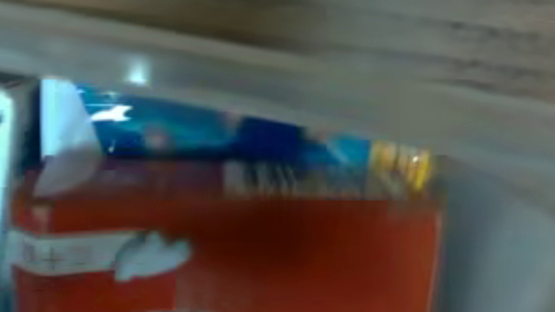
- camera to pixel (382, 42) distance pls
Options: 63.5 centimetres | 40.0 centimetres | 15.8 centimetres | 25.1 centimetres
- 15.8 centimetres
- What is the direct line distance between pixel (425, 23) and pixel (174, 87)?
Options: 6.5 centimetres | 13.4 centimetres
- 6.5 centimetres
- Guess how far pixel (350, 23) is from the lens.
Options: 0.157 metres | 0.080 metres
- 0.157 metres
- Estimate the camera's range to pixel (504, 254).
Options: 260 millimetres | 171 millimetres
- 171 millimetres
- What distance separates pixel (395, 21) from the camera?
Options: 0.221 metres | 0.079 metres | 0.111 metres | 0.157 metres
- 0.157 metres
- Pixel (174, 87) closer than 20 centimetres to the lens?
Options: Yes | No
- Yes
